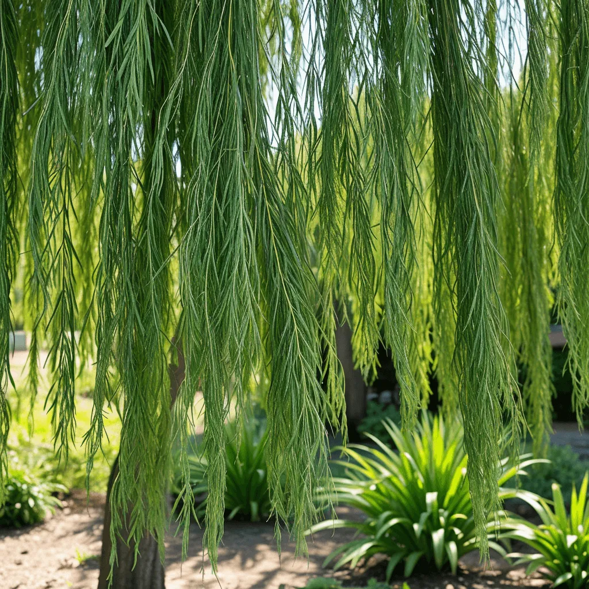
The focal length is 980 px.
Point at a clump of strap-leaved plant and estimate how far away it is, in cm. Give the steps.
Location: (413, 497)
Edge pixels: (309, 531), (530, 455)
Apparent span = √((530 - 309)² + (531 - 455)²) = 234 px
Real span ≈ 90.0 cm
Depth = focal length × real span / apparent span = 980 × 90.0 / 234 = 376.9 cm
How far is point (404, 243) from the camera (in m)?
2.17
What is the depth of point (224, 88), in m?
2.11
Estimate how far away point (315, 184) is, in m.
2.23
